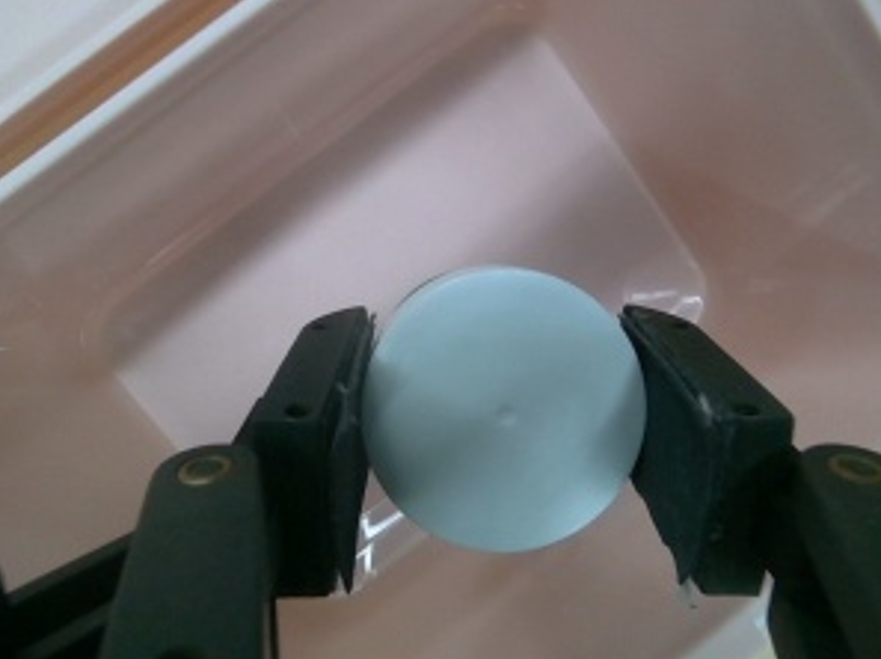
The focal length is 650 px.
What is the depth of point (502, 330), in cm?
8.2
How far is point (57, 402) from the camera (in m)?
0.201
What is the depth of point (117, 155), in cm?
13.0
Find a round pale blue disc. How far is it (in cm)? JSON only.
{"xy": [505, 399], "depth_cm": 8.0}
